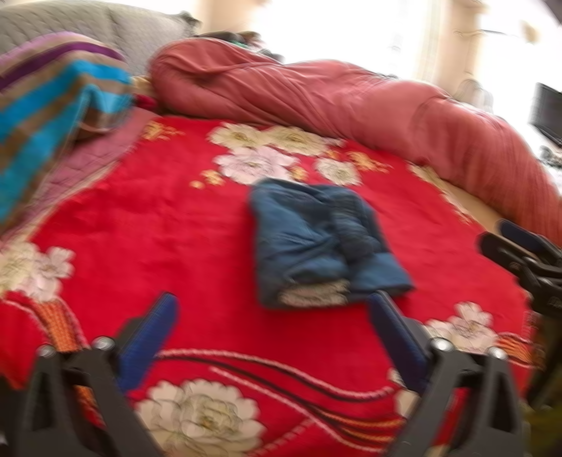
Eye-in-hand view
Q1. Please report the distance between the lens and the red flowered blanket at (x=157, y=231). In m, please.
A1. Roughly 0.286 m from the viewpoint.

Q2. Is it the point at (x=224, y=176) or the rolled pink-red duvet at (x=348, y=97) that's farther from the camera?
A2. The rolled pink-red duvet at (x=348, y=97), it's more distant.

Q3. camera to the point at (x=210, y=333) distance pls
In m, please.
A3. 0.193 m, roughly.

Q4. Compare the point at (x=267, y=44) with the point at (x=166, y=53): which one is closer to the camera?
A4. The point at (x=166, y=53) is closer.

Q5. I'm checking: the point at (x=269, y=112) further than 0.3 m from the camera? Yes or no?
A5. yes

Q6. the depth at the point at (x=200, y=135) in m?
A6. About 0.542 m.

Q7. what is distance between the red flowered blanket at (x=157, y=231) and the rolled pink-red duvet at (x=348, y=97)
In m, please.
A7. Roughly 0.647 m.

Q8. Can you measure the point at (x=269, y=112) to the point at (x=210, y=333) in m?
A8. I'd say 0.638 m.

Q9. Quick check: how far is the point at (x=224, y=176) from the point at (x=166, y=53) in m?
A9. My estimate is 0.590 m.

